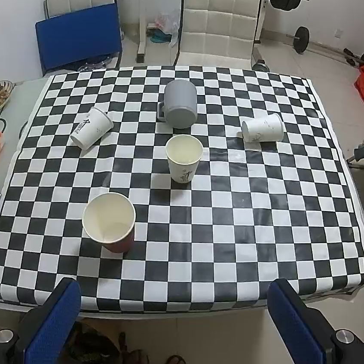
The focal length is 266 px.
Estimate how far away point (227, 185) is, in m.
0.555
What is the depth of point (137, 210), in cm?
52.6
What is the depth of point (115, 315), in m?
0.471
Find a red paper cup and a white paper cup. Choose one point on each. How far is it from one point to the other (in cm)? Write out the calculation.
Red paper cup: at (109, 222), depth ≈ 42.2 cm
White paper cup: at (183, 158), depth ≈ 49.2 cm
Difference across the image ≈ 16.8 cm
Depth difference = 49.2 - 42.2 = 7.0 cm
Straight-line distance = √(difference across the image² + depth difference²) = √(16.8² + 7.0²) = 18.2 cm
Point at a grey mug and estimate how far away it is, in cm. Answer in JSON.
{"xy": [181, 103], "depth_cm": 56.3}
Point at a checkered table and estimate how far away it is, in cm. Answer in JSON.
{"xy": [218, 261], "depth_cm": 48.4}
